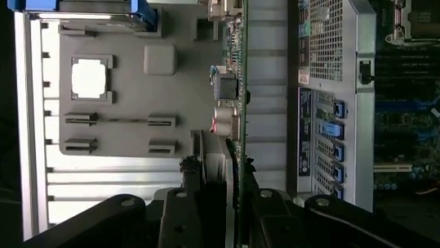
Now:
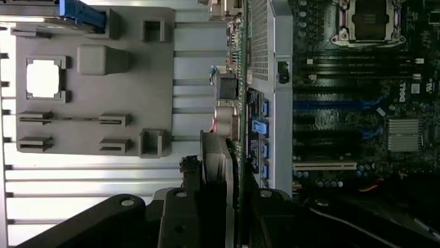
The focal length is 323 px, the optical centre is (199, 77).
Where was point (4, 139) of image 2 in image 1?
[46, 141]
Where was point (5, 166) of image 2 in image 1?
[46, 169]
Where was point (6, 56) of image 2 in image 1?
[48, 56]
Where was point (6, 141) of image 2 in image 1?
[48, 143]
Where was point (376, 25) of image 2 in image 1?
[432, 24]
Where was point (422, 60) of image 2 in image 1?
out of view
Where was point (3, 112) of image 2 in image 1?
[45, 113]
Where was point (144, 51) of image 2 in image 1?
[194, 50]
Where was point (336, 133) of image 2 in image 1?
[389, 135]
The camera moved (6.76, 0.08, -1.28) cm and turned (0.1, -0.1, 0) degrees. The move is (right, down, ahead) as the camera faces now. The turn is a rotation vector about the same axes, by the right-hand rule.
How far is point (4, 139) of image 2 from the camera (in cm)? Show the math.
Same point in image 1: (46, 141)
Lens distortion: small
Without the rotation = (46, 141) rotated by (-0.1, 0.1, 0) degrees = (47, 142)
Disparity in x = 47 - 4 = 43 px
Pixels from centre = 47 - 199 = -152 px
Depth = (focal length · move right - pixels from centre · move ahead) / disparity = (323 · 6.76 - (-152) · (-1.28)) / 43 = (2183.48 - 194.56) / 43 = 1988.92 / 43 = 46.3 cm
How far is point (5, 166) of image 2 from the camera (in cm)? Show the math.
Same point in image 1: (46, 169)
Lens distortion: small
Without the rotation = (46, 169) rotated by (-0.1, 0.1, 0) degrees = (47, 170)
Disparity in x = 47 - 5 = 42 px
Pixels from centre = 47 - 199 = -152 px
Depth = (focal length · move right - pixels from centre · move ahead) / disparity = (323 · 6.76 - (-152) · (-1.28)) / 42 = (2183.48 - 194.56) / 42 = 1988.92 / 42 = 47.4 cm
